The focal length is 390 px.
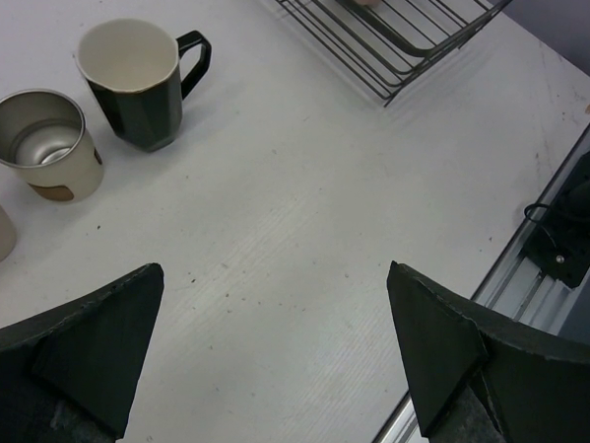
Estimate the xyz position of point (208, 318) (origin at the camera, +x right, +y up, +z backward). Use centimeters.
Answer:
(-8.2, -9.1, -36.0)

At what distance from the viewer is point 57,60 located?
43.4 cm

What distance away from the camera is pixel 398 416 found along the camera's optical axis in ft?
1.170

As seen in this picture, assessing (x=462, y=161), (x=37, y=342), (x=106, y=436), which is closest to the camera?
(x=37, y=342)

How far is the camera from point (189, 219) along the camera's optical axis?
1.287 feet

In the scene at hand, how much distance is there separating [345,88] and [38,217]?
37.5cm

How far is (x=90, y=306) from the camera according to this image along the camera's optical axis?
10.1 cm

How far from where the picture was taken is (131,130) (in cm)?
36.0

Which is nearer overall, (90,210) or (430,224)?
(90,210)

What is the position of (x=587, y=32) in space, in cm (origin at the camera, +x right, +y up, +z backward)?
(44.9, 29.0, -59.0)

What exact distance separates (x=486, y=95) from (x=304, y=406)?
0.467 meters

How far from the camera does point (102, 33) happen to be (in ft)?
1.072

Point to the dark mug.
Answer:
(140, 80)

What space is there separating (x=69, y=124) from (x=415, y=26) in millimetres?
476

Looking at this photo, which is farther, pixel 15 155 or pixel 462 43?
pixel 462 43

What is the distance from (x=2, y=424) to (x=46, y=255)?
13.25 inches

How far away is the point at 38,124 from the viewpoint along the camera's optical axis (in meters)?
0.352

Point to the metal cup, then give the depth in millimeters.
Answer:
[43, 145], 371 millimeters

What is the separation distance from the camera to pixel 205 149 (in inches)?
16.72
